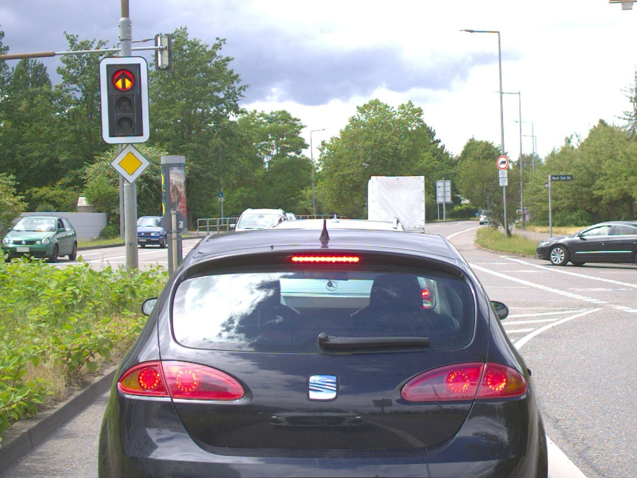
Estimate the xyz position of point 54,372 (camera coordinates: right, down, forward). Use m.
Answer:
(-2.05, 1.03, 10.61)

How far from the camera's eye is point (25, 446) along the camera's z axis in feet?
27.3

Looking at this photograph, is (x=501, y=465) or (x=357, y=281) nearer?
(x=501, y=465)

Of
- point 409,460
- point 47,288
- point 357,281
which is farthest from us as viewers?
point 47,288

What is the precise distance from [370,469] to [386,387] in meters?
0.29

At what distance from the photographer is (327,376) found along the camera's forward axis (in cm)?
478

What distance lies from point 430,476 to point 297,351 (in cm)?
76

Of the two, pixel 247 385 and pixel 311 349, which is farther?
pixel 311 349

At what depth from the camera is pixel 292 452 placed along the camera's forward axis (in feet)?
15.4

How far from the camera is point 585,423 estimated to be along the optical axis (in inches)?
400

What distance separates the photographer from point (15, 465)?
804 cm

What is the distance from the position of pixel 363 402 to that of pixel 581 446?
15.9ft

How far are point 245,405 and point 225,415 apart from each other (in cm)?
9

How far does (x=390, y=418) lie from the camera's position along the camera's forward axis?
4.85m

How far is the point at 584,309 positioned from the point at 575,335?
4.48 m

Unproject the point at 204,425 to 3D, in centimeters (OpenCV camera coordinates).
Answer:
(-41, 66, 487)

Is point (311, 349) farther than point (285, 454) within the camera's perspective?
Yes

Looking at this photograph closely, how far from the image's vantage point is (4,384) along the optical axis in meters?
8.59

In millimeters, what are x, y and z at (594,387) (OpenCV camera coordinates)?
(2493, 1329, 12266)

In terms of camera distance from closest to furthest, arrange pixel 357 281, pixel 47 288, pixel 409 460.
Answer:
pixel 409 460 → pixel 357 281 → pixel 47 288

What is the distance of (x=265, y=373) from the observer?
15.6 ft

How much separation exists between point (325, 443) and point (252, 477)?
28 cm

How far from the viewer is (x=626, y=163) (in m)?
79.7
